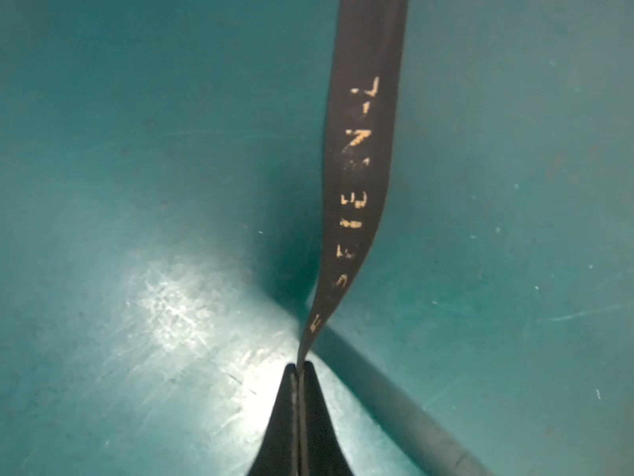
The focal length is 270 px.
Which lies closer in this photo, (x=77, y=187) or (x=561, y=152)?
(x=77, y=187)

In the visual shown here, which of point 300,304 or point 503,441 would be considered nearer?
point 300,304

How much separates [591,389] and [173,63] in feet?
0.753

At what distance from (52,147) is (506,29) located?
0.174 meters

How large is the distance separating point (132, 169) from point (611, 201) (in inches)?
7.81

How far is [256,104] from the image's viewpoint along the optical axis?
0.318 ft

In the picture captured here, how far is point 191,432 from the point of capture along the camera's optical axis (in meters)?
0.118

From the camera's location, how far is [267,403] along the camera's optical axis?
12.0 centimetres

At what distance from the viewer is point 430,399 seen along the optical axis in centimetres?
13.1

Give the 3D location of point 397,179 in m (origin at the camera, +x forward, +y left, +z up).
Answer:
(0.110, -0.032, 0.022)

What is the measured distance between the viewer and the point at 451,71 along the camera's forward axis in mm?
105

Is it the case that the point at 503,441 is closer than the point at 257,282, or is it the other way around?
the point at 257,282

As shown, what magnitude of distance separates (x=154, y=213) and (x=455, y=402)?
0.155m

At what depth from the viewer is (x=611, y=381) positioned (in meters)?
0.142

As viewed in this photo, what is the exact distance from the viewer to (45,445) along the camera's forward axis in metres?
0.110

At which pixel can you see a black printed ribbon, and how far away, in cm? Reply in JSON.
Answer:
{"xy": [361, 164], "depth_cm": 10.7}

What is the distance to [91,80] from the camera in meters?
0.088

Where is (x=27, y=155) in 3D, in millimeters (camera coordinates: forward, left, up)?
(89, 106, 28)
